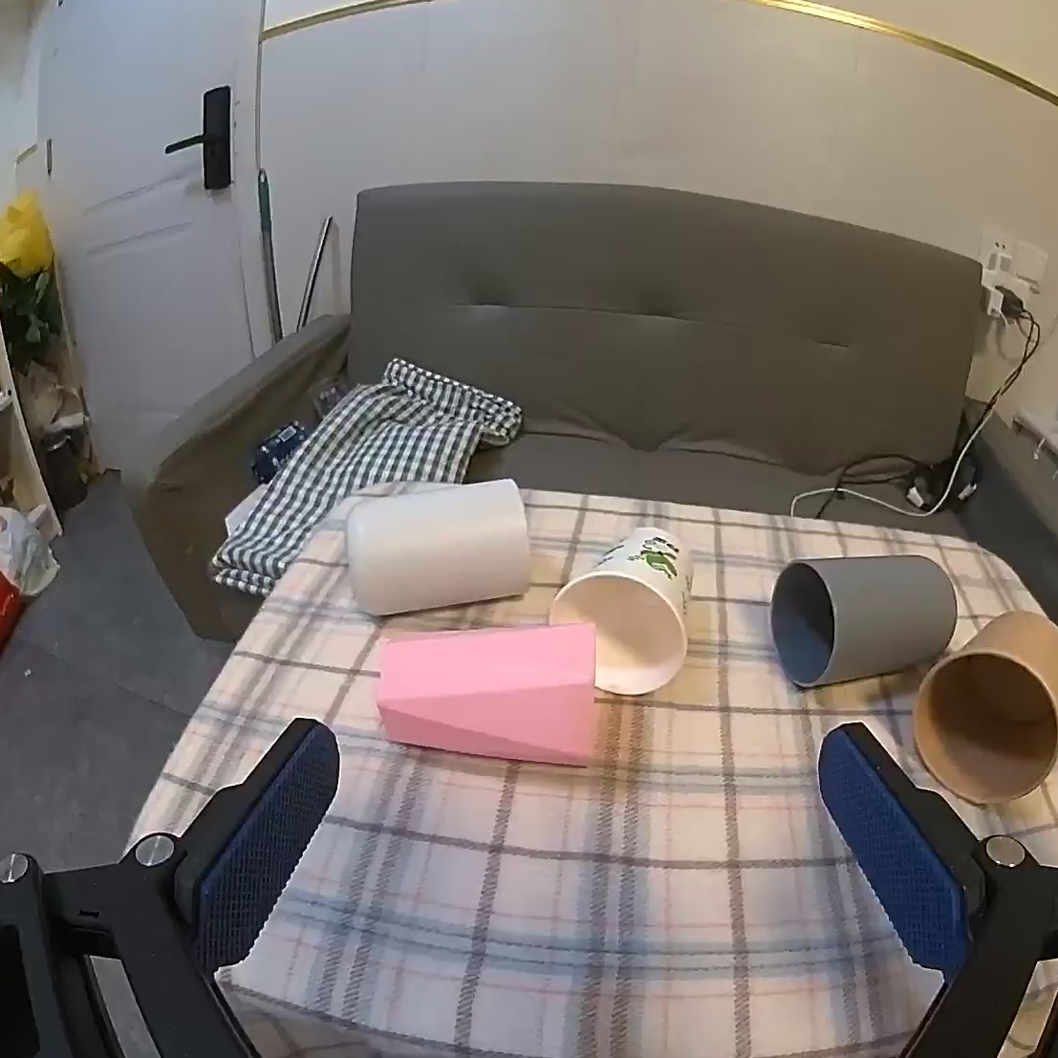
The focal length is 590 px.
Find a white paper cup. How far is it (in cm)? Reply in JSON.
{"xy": [633, 596], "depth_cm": 28.1}
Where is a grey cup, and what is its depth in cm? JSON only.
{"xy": [845, 618], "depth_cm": 27.3}
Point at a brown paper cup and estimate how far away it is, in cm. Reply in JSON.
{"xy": [988, 713], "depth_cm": 28.9}
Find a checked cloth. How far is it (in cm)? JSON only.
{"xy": [404, 445], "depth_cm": 81.5}
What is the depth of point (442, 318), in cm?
95.0
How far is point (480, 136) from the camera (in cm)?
85.6
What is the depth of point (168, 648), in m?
0.932
